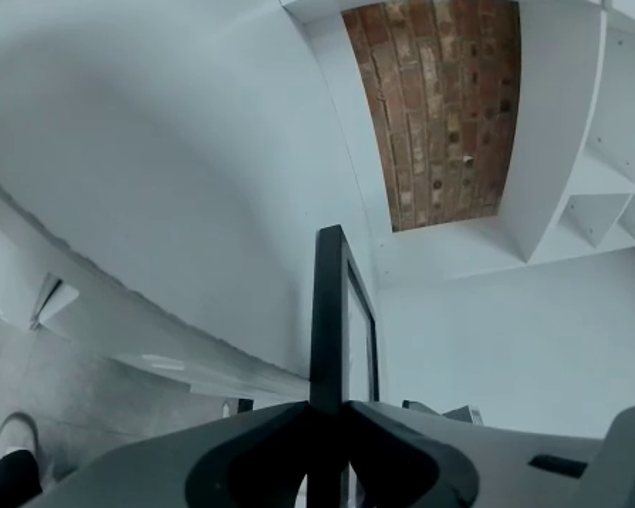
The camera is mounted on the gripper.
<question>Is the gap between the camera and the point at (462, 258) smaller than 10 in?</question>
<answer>no</answer>
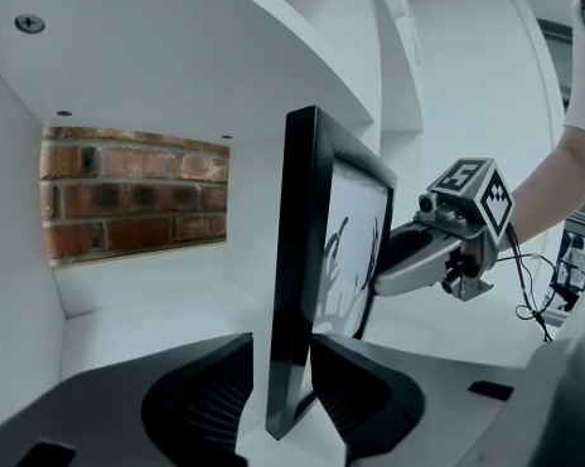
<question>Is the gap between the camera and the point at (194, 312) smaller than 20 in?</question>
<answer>yes</answer>
